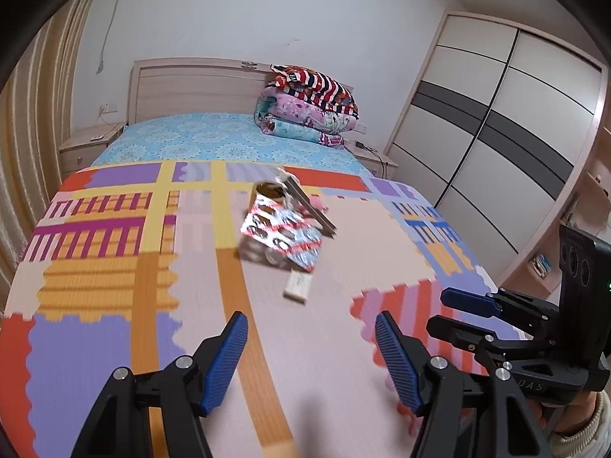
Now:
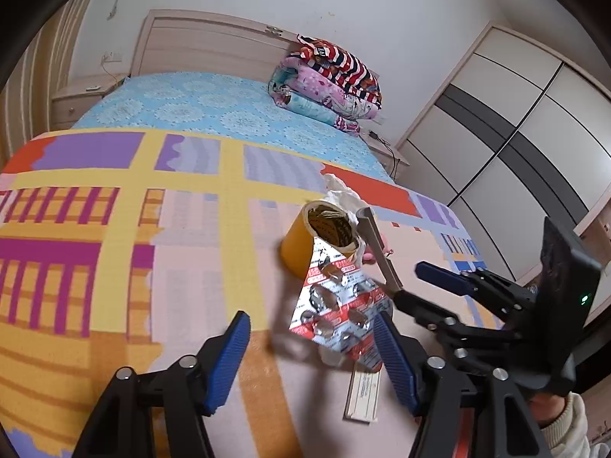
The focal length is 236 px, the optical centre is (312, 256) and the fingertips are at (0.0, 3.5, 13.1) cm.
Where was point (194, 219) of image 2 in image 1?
[197, 202]
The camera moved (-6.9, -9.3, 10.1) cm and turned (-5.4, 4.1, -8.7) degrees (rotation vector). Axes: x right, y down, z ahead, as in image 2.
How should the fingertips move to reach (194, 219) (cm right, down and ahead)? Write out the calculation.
In image 1: (197, 202)
Lens distortion: too large to triangulate
Estimated depth ≈ 15.7 cm
Right of the camera ≈ -8.7 cm
Down from the camera ≈ -2.8 cm
Offset = (right, down, depth) - fingertips = (-8.7, -2.8, 15.7) - (0.0, 3.5, 13.1) = (-8.7, -6.3, 2.6) cm
Is that point where the fingertips would close? no
